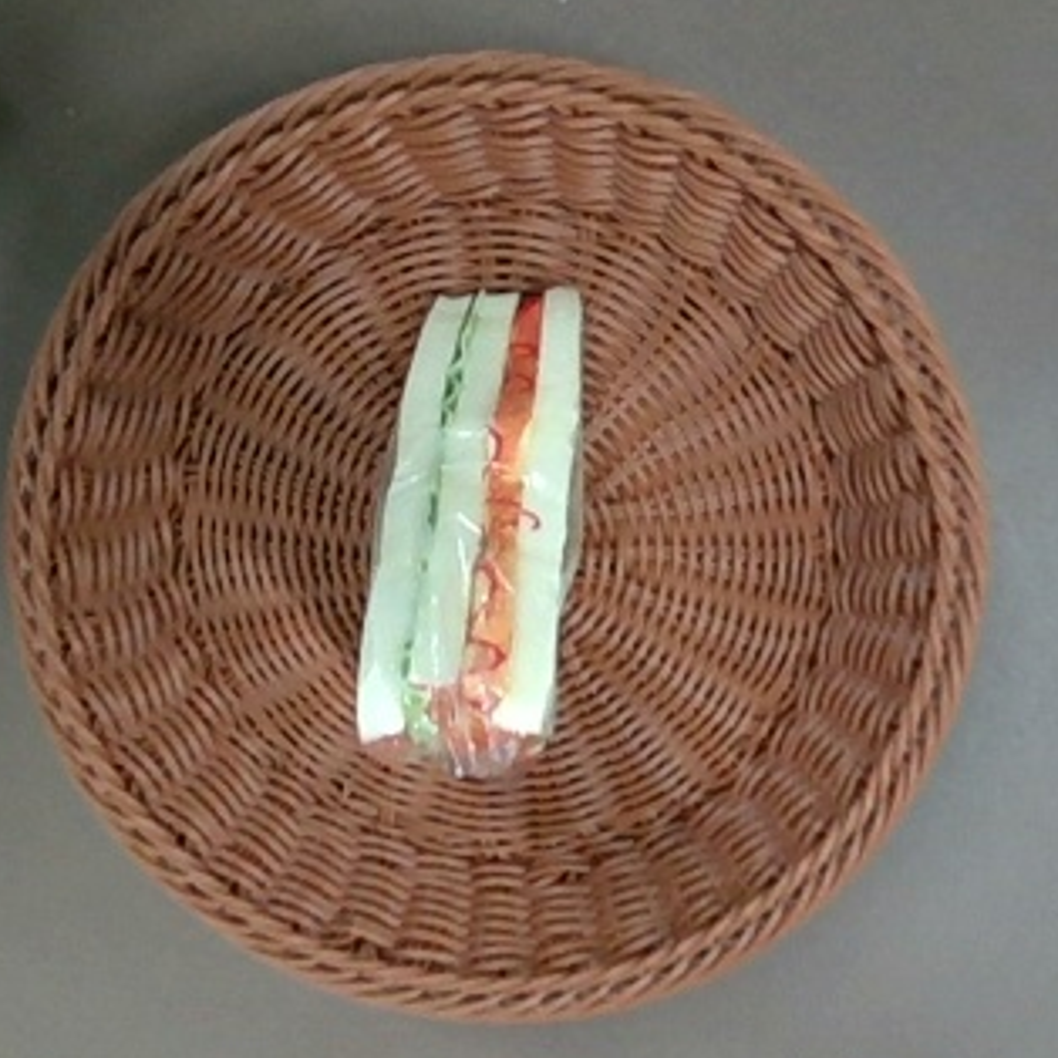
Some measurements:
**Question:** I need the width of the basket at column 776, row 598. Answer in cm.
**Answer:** 29.1 cm

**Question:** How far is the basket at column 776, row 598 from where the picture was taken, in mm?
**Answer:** 429 mm

